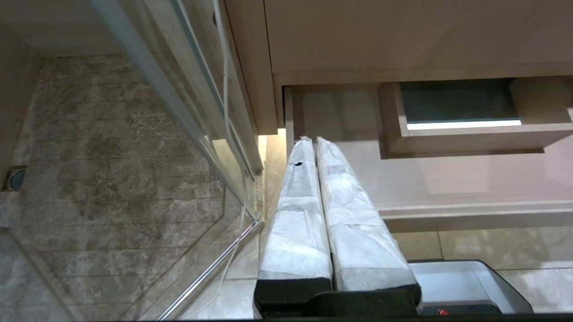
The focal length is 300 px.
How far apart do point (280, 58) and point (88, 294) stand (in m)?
0.82

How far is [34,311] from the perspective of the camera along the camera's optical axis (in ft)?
2.62

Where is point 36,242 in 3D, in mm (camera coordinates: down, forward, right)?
(238, 855, -733)

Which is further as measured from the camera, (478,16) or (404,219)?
(404,219)

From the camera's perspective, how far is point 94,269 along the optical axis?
2.722 feet

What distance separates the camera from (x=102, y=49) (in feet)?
3.31

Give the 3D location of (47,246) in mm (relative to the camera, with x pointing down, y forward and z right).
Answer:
(251, 851, -697)

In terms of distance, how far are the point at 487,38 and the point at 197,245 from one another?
0.84m

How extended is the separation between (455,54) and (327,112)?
0.32m

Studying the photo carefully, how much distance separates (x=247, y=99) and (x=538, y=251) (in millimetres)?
1002

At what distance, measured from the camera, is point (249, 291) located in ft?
2.72

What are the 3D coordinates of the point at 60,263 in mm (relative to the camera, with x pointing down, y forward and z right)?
(293, 836, -648)

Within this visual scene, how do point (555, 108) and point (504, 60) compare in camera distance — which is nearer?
point (504, 60)

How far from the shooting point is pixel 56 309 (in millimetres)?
798

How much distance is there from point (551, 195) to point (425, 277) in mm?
395

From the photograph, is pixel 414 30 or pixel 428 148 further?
pixel 428 148

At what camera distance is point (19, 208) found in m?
0.89

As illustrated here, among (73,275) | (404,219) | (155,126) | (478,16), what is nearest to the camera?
(478,16)

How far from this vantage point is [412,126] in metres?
0.82

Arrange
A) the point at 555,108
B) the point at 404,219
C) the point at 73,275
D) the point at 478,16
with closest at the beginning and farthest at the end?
the point at 478,16 → the point at 404,219 → the point at 555,108 → the point at 73,275

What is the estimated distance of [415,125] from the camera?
32.23 inches

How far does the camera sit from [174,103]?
270mm

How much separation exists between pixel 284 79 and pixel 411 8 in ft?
0.85
